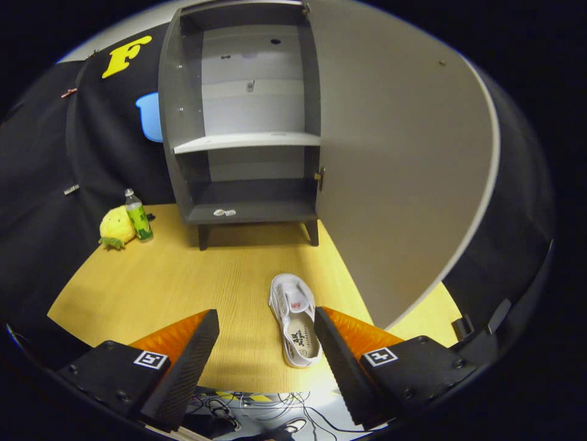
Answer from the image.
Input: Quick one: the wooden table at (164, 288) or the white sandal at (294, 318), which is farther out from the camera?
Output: The wooden table
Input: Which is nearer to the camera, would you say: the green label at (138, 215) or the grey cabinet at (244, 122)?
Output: The green label
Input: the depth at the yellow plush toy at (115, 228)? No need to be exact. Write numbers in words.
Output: Forty-nine centimetres
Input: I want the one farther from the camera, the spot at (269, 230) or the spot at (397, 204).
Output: The spot at (269, 230)
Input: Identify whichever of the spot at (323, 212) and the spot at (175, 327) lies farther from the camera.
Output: The spot at (323, 212)
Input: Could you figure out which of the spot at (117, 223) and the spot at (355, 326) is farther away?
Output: The spot at (117, 223)
